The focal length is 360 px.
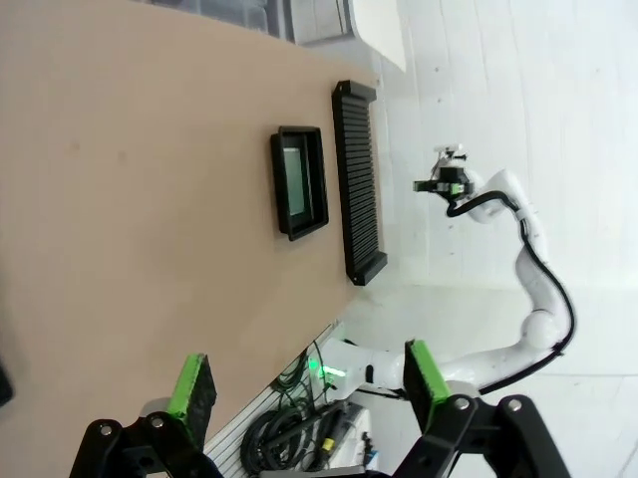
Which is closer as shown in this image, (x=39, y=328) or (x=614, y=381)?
(x=39, y=328)

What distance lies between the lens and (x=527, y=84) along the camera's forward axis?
152.0 cm

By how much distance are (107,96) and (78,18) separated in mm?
96

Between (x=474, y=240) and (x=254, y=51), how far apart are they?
5.409ft

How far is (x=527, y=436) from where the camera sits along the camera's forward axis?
0.075 meters

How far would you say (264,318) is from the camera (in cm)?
57.4

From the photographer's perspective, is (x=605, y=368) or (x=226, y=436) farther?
(x=605, y=368)

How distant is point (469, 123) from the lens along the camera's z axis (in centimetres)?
171.4

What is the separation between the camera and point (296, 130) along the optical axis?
23.13 inches

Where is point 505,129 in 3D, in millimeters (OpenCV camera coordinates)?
(967, -590, 1631)

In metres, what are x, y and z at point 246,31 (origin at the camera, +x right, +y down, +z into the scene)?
(-0.113, -0.333, 0.490)

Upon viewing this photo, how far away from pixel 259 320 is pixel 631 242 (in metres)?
1.947

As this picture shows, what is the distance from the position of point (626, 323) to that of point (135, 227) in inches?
87.84

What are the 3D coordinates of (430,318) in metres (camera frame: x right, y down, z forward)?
(0.653, 0.435, 2.021)

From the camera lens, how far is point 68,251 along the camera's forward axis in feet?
0.940

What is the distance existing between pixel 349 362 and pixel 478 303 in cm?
117.6

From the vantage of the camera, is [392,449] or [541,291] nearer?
[541,291]

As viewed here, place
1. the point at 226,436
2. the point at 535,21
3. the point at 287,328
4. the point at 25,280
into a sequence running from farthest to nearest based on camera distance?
1. the point at 535,21
2. the point at 226,436
3. the point at 287,328
4. the point at 25,280

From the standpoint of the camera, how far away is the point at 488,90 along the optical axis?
1625 mm

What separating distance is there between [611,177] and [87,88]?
6.824 feet

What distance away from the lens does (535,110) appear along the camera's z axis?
153.6 cm

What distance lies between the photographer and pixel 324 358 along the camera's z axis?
1.025m

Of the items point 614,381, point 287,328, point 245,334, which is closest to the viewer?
point 245,334
